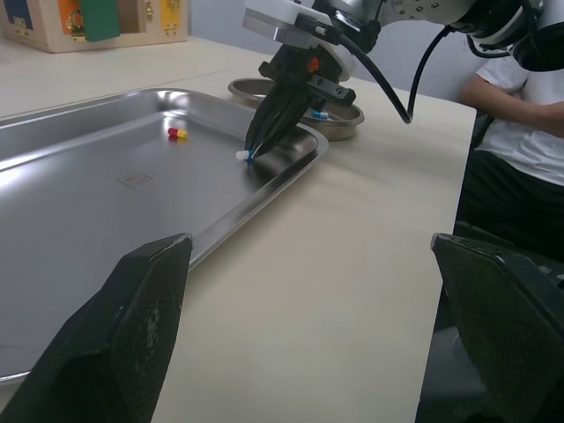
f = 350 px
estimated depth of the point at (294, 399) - 0.14 m
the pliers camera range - Not in the image
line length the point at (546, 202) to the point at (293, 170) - 1.01 m
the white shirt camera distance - 0.99 m
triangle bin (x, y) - Not in the image
